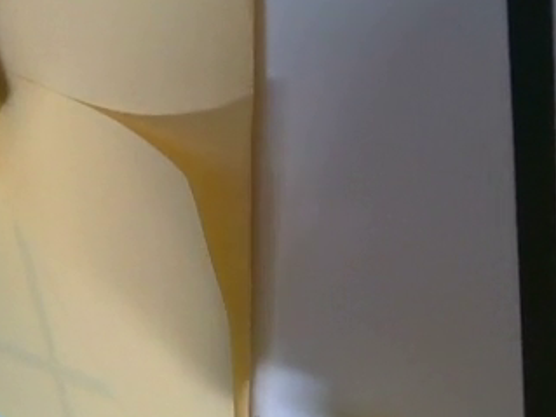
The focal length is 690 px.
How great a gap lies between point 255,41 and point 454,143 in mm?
27

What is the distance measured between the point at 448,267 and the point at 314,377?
0.029 m

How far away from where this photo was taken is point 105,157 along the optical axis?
0.364ft

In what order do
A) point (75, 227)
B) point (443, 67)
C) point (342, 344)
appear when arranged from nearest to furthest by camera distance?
point (443, 67)
point (342, 344)
point (75, 227)

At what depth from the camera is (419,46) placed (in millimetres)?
74

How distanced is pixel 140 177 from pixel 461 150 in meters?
0.052

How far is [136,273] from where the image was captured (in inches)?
4.57

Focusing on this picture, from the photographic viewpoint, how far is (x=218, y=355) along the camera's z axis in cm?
11.0

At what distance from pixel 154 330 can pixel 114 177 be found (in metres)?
0.028

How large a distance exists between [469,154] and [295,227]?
2.6cm

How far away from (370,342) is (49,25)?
7.0cm

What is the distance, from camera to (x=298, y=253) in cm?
9.3

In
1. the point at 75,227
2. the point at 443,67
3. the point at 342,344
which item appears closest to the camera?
the point at 443,67

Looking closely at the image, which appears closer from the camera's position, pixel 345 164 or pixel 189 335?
pixel 345 164

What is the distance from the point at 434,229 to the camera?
80 millimetres

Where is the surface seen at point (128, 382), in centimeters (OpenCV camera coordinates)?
(-2.9, 3.3, 12.9)

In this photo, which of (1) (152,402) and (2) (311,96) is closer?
(2) (311,96)

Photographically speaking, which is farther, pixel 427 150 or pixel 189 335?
pixel 189 335

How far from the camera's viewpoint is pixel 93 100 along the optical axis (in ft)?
0.354

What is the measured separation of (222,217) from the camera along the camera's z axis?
99mm

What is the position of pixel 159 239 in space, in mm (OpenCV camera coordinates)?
(-19, 5, 110)

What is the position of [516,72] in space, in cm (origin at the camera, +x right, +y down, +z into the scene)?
(2.2, -1.3, 6.9)

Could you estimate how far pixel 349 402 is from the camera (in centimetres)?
9.7
